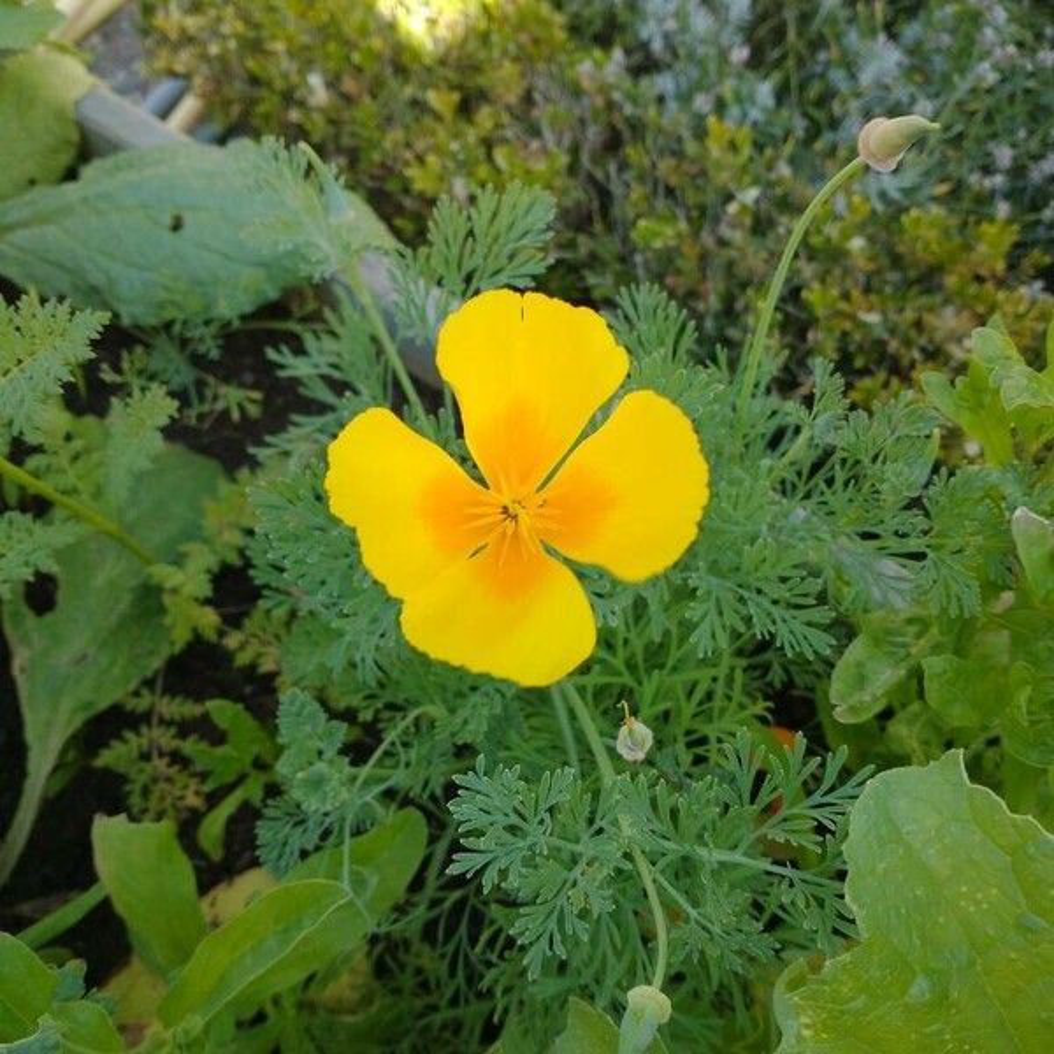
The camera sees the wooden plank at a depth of 24.4 inches.
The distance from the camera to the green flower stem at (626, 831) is 15.1 inches.
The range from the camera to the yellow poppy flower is 14.5 inches.
